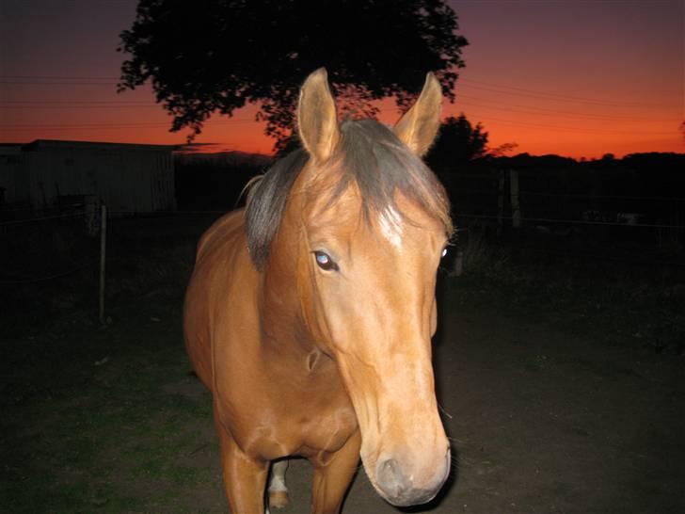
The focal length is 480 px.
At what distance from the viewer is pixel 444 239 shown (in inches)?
55.9

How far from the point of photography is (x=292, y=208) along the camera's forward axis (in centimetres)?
170

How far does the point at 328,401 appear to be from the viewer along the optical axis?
2082 mm

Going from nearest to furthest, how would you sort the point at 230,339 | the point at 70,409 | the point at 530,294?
the point at 230,339, the point at 70,409, the point at 530,294

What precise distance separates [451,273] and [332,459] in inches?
257

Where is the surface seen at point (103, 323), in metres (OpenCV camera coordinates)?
(-3.22, 0.90, 6.53)

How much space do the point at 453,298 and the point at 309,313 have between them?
627 centimetres

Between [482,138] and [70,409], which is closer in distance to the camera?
[70,409]

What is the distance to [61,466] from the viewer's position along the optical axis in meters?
3.57

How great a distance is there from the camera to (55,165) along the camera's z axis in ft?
57.9

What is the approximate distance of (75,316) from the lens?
6734 mm

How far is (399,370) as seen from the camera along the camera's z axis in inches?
49.4

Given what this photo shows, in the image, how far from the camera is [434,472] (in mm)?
1194

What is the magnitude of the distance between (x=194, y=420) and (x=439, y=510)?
2.23 meters

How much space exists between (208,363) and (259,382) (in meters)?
0.84

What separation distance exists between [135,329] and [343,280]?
5.87 metres

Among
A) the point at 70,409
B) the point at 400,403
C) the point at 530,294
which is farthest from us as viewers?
the point at 530,294

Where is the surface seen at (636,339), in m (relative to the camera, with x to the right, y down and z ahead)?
(3.56, 1.00, 5.85)

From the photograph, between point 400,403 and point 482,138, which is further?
point 482,138

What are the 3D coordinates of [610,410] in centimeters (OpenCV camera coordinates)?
(239, 137, 432)

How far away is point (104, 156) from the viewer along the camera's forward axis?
1861cm

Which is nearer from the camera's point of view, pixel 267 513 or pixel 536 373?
pixel 267 513

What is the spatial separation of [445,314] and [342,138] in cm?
567
